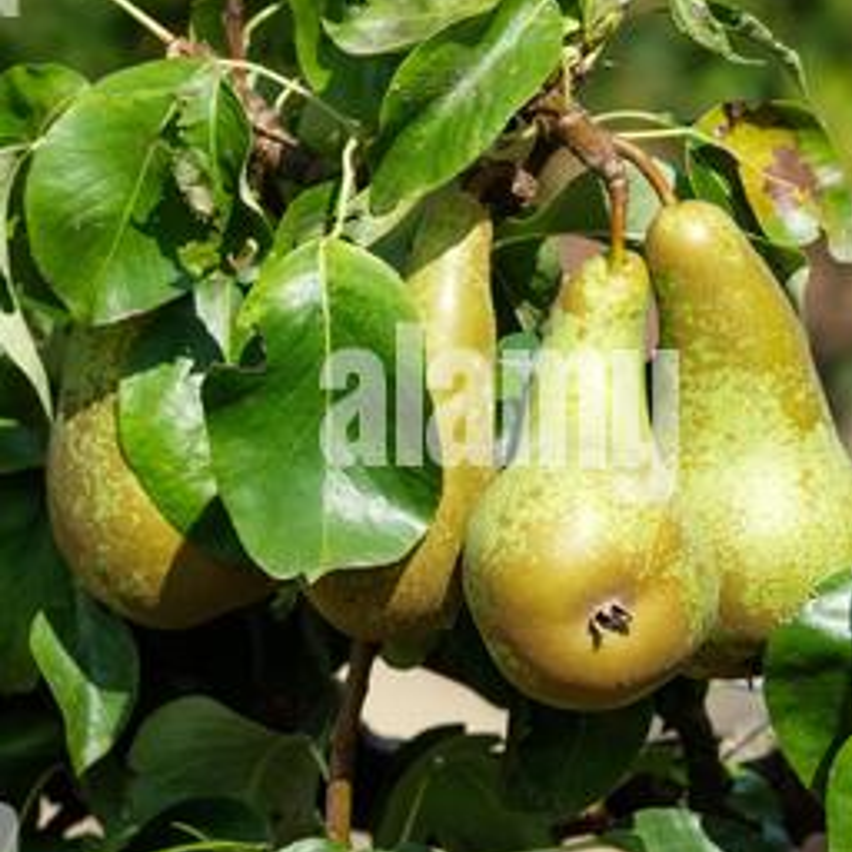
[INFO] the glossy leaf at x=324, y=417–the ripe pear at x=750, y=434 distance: 105 mm
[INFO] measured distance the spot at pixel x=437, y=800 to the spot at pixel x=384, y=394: 193 mm
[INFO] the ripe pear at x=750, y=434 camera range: 1128 mm
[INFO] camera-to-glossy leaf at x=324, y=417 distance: 1093 mm
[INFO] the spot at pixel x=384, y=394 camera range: 1098 mm
